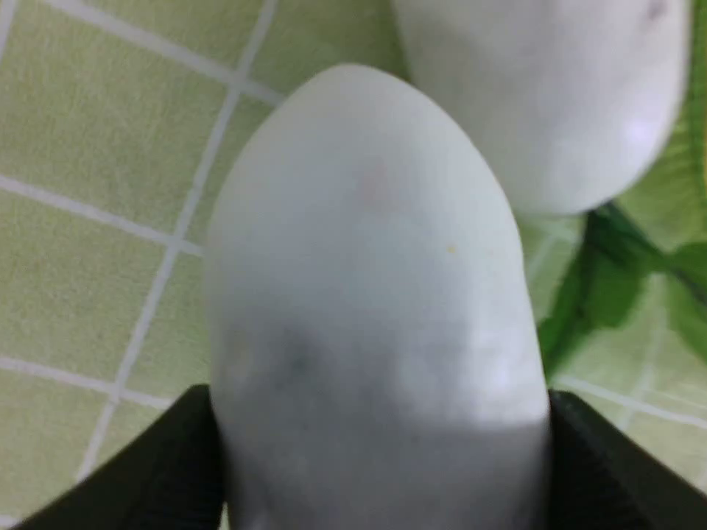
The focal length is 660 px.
The nearer to the camera, of point (647, 137) and point (347, 305), is point (347, 305).
The nearer to the camera, of point (175, 108) and point (226, 403), is point (226, 403).
The nearer to the camera, of point (283, 468) and point (46, 143), is point (283, 468).
Point (401, 30) lies at roughly 14.6 centimeters from the camera.
From point (347, 305) to point (647, 137) it is 8.4 centimeters.
The estimated distance from point (46, 143) to point (226, 403) is 8.8 centimeters.
